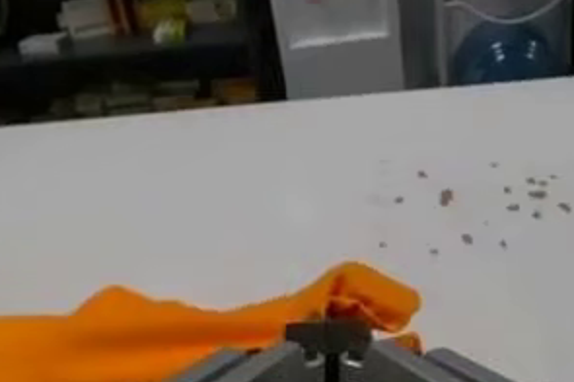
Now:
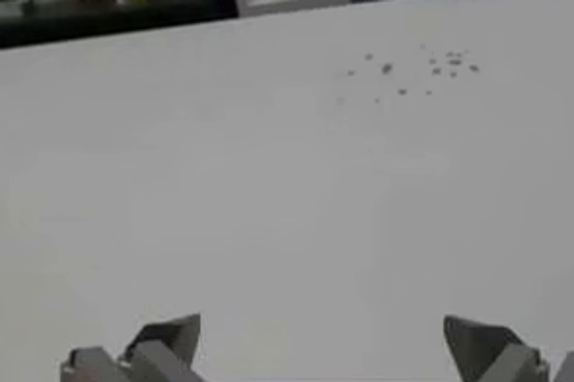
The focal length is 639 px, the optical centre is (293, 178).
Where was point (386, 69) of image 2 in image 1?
[445, 195]
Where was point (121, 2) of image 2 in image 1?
[158, 41]
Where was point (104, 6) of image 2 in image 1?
[141, 44]
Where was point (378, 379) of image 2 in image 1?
out of view
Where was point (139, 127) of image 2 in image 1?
[121, 264]
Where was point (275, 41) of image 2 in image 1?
[304, 141]
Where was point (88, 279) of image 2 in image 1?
out of view
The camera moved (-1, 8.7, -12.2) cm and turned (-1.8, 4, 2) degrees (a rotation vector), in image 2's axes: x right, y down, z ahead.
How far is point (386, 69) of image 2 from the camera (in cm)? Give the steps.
In image 1: (445, 195)
Lens distortion: small
Corrected for the turn = (445, 195) rotated by (1.8, -4, -2) degrees = (399, 170)
Shift in y = 170 - 69 = 101 px
Pixels from centre = 170 - 178 = -8 px
Depth = (focal length * move down - pixels from centre * move ahead) / shift = (639 * 8.7 - (-8) * (-12.2)) / 101 = (5559.3 - 97.6) / 101 = 5461.7 / 101 = 54.1 cm
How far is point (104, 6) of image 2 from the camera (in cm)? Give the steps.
In image 1: (141, 44)
Lens distortion: small
Corrected for the turn = (141, 44) rotated by (1.8, -4, -2) degrees = (87, 26)
Shift in y = 26 - 6 = 20 px
Pixels from centre = 26 - 178 = -152 px
Depth = (focal length * move down - pixels from centre * move ahead) / shift = (639 * 8.7 - (-152) * (-12.2)) / 20 = (5559.3 - 1854.4) / 20 = 3704.9 / 20 = 185.2 cm
